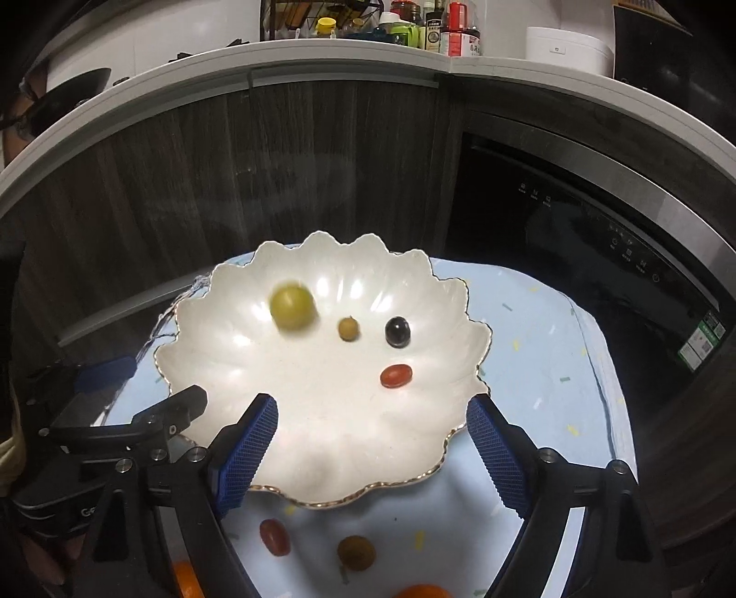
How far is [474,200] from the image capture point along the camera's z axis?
52.6 centimetres

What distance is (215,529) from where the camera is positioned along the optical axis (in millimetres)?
44

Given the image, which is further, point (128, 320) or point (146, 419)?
point (128, 320)

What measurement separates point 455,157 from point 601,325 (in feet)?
1.448

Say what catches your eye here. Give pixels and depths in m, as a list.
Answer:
- cloth [538,369]: 0.264 m
- dark purple grape [399,332]: 0.273 m
- scalloped plate [220,392]: 0.227 m
- yellow-green fruit [293,307]: 0.280 m
- red cherry tomato [396,374]: 0.246 m
- tan longan [348,328]: 0.284 m

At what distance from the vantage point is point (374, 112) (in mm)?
419

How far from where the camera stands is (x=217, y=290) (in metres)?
0.269

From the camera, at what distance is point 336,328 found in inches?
11.89

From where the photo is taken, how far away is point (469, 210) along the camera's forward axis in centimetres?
54.9

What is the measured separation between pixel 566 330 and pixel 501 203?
28.6 cm

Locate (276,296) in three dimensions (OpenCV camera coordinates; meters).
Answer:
(-0.097, -0.021, 0.283)

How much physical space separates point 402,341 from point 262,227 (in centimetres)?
36.1

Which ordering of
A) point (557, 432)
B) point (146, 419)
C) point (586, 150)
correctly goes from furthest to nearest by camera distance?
point (586, 150) → point (557, 432) → point (146, 419)

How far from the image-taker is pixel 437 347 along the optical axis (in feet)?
0.863

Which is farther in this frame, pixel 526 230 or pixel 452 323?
pixel 526 230

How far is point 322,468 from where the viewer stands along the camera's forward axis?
18.8 cm

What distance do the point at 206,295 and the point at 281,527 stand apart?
228 millimetres

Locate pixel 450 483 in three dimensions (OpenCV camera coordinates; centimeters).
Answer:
(6.3, 13.1, 19.0)
